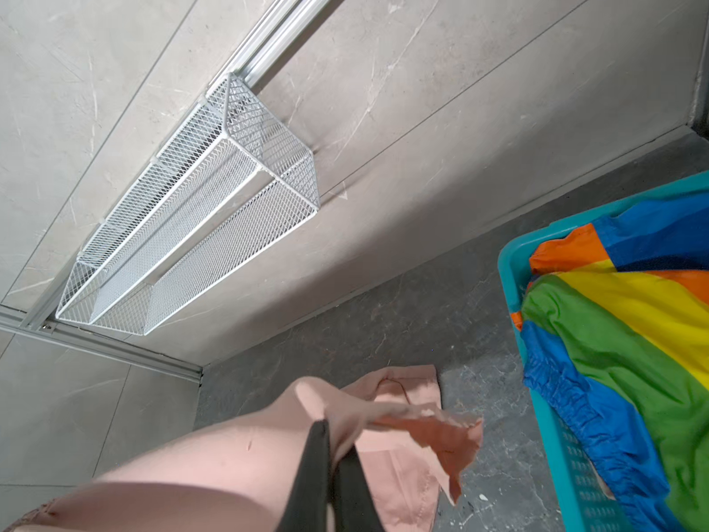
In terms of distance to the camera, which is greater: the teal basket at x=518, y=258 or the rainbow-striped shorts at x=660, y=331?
the teal basket
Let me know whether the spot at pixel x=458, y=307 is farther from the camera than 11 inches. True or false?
true
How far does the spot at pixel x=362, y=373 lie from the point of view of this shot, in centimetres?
54.6 centimetres
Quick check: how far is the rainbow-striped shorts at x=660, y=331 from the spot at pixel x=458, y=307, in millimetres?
240 millimetres
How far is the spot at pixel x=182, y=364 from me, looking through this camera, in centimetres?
87.3 centimetres
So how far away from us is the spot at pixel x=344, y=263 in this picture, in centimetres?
59.6 centimetres
